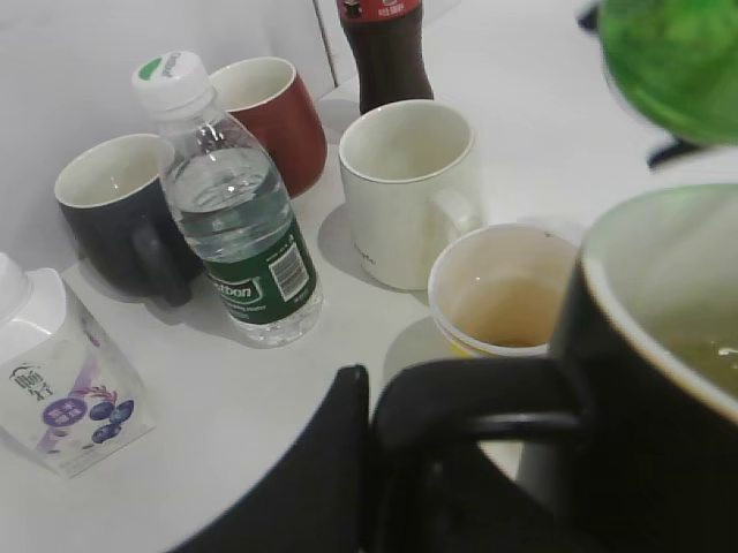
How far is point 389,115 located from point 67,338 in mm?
219

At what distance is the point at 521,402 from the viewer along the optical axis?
8.2 cm

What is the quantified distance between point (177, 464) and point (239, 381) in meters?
0.055

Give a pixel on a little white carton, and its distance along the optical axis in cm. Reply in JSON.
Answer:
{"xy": [63, 375], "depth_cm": 27.1}

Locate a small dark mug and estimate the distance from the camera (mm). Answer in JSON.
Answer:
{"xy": [115, 213], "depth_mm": 340}

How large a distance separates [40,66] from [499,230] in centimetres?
32.2

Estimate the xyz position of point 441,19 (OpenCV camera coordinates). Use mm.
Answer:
(79, -263, 629)

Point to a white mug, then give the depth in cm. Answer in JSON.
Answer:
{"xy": [409, 190], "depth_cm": 30.2}

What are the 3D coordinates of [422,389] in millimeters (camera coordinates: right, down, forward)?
(8, 21, 88)

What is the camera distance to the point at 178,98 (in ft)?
0.810

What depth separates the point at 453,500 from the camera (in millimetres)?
71

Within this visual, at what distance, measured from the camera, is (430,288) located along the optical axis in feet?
0.811

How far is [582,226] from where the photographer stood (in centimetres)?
37.2

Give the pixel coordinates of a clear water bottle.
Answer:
[231, 213]

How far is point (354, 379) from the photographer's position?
0.358 feet

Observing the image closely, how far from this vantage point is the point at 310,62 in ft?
1.776

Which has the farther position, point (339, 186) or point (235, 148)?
point (339, 186)

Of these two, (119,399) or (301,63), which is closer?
(119,399)

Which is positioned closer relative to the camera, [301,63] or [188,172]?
[188,172]

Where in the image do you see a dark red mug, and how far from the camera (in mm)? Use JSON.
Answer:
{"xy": [271, 115], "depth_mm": 403}

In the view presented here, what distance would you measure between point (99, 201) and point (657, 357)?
15.20 inches

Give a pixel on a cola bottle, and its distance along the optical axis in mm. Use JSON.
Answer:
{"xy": [384, 46], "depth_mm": 407}

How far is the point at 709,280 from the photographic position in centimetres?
11.1
